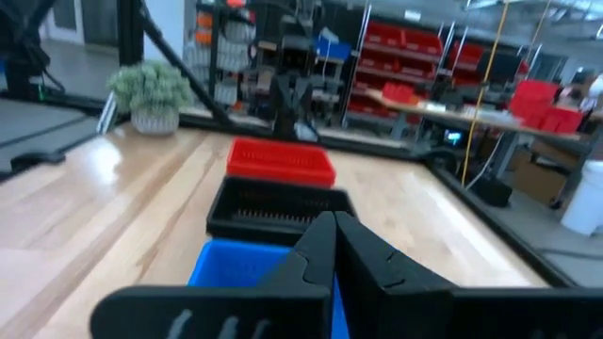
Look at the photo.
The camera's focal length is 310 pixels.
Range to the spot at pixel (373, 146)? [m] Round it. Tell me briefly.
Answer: Estimated at 0.8 meters.
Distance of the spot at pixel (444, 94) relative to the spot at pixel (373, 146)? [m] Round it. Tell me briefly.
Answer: Close to 2.7 meters.
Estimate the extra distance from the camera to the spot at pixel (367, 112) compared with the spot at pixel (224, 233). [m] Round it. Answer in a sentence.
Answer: The gap is 4.2 meters.
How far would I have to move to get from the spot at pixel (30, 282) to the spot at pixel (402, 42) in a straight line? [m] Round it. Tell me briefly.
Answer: 4.7 meters
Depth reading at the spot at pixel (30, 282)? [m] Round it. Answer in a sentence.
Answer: It's roughly 0.3 meters from the lens.
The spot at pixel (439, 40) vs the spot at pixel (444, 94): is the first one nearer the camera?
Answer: No.
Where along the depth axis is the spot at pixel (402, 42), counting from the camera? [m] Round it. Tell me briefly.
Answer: 4.2 meters or so.
